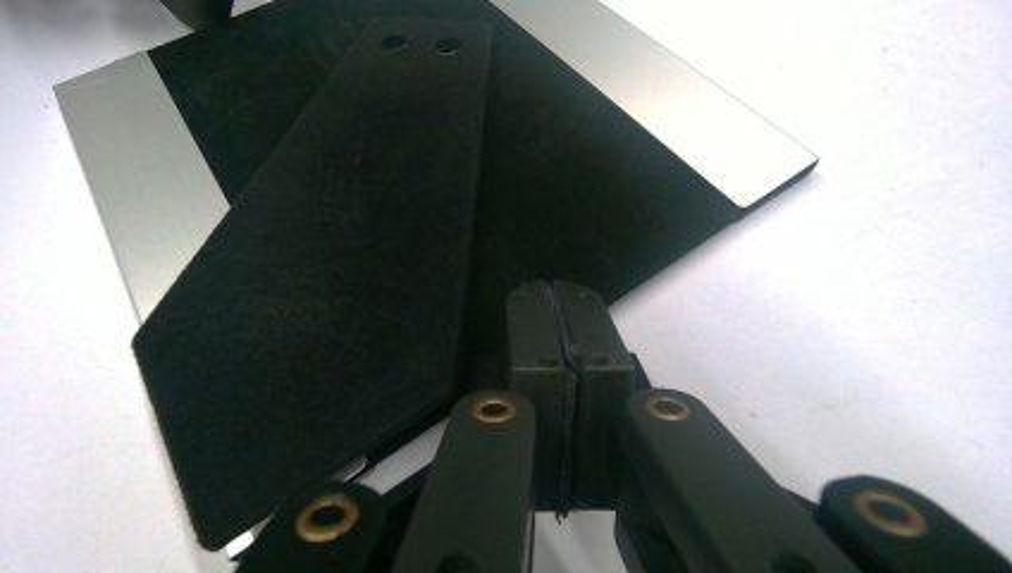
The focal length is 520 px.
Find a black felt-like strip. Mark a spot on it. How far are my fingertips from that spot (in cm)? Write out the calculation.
Where the fingertips would meet: pixel (545, 326), depth ~ 11.2 cm
Black felt-like strip: pixel (297, 342), depth ~ 9.5 cm
Forward = object depth - fingertip depth = 9.5 - 11.2 = -1.7 cm
Right of the fingertips ~ -4.7 cm
Down from the fingertips ~ 0.2 cm
Straight-line distance = sqrt(forward**2 + right**2 + down**2) = sqrt((-1.7)**2 + (-4.7)**2 + 0.2**2) = 5.0 cm
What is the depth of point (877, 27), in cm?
16.1
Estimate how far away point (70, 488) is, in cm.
10.2
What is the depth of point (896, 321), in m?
0.11
